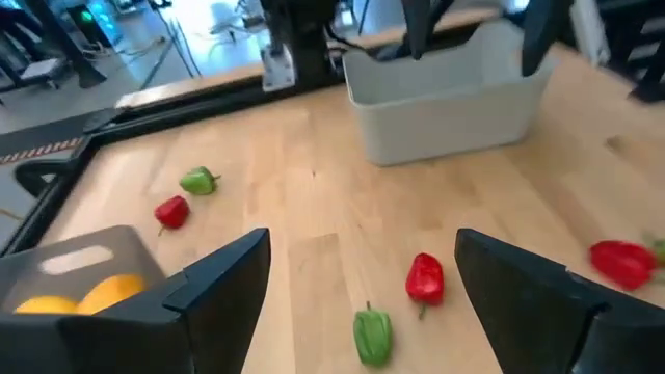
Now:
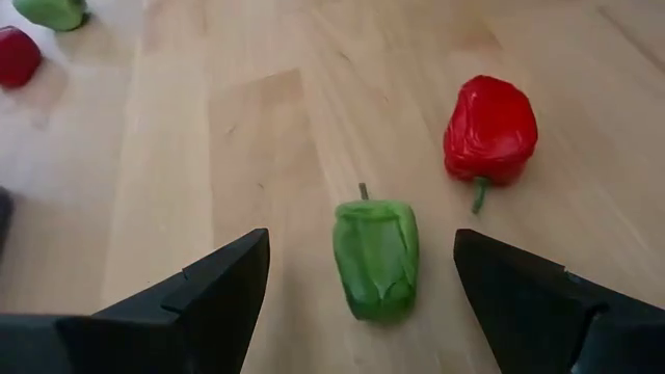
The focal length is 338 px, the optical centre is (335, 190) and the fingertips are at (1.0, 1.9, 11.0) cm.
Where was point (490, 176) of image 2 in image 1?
[427, 300]
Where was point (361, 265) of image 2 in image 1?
[365, 340]
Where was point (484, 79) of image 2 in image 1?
[424, 255]
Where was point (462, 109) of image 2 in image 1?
[414, 268]
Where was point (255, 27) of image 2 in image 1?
[313, 204]
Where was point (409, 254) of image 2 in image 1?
[386, 336]
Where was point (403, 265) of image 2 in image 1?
[383, 341]
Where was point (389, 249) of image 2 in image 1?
[377, 333]
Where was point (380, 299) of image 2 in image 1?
[373, 356]
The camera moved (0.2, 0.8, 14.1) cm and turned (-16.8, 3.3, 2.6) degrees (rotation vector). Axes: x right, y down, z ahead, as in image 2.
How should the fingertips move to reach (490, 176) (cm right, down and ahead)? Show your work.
Same point in image 1: (427, 300)
Lens distortion: small
Corrected for the turn = (427, 300) rotated by (16.8, -3.3, -2.6) degrees = (405, 193)
Shift in x = 405 - 490 = -85 px
Pixels from centre = 405 - 335 = 70 px
Depth = (focal length · move right - pixels from centre · move ahead) / shift = (338 · 0.2 - 70 · 14.1) / (-85) = (67.6 - 987) / (-85) = -919.4 / (-85) = 10.8 cm
Right of the camera = (x - centre x) · depth / focal length = (490 - 335) · 10.8 / 338 = 5.0 cm
Down from the camera = (y - centre y) · depth / focal length = (176 - 190) · 10.8 / 338 = -0.4 cm
From the fingertips = (right, down, depth) - fingertips = (5.0, -0.4, 10.8) - (1.0, 1.9, 11.0) = (4.0, -2.3, -0.2) cm
Is that point where the fingertips would close? no
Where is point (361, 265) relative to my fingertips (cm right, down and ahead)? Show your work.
Same point in image 1: (365, 340)
Lens distortion: small, but the shift is too small to rely on once the turn is undone
Estimated depth ≈ 9.4 cm
Right of the camera = (x - centre x) · depth / focal length = (361 - 335) · 9.4 / 338 = 0.7 cm
Down from the camera = (y - centre y) · depth / focal length = (265 - 190) · 9.4 / 338 = 2.1 cm
From the fingertips = (right, down, depth) - fingertips = (0.7, 2.1, 9.4) - (1.0, 1.9, 11.0) = (-0.3, 0.2, -1.6) cm
Is that point where the fingertips would close? yes
